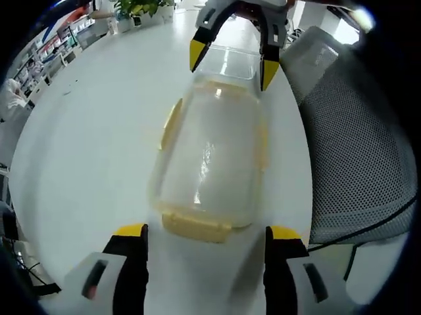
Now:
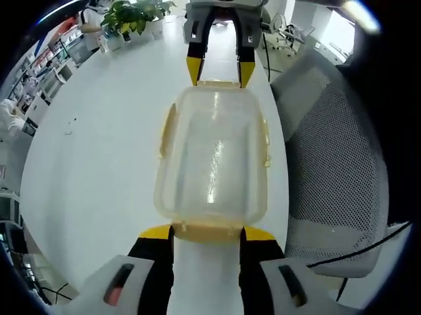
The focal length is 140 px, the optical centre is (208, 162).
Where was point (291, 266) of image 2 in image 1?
on the gripper
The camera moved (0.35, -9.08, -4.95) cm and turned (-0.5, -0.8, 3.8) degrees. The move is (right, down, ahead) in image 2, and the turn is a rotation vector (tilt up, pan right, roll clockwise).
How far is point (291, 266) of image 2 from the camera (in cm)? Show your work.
Same point in image 1: it moves with the camera, so can't triangulate
Depth ≈ 4.6 cm
